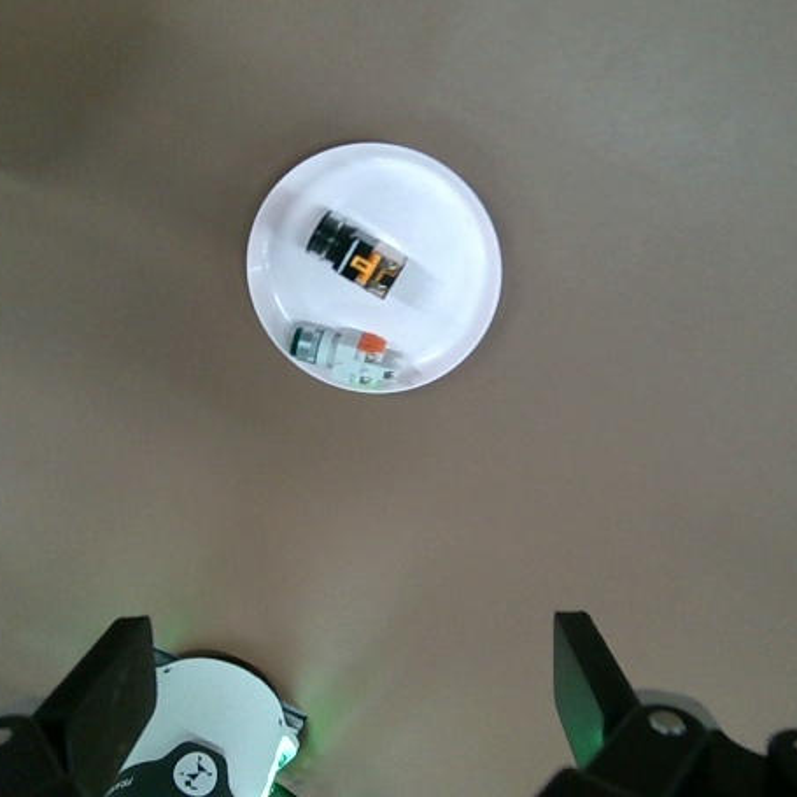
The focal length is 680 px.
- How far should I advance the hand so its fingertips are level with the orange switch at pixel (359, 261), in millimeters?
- 318 millimeters
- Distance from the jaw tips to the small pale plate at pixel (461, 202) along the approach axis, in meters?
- 0.323 meters
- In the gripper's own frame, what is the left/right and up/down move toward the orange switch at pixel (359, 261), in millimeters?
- left 13 millimeters and up 105 millimeters
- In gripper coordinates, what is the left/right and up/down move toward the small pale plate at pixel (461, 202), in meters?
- right 0.057 meters and up 0.146 meters
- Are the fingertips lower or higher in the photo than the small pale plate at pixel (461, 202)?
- lower
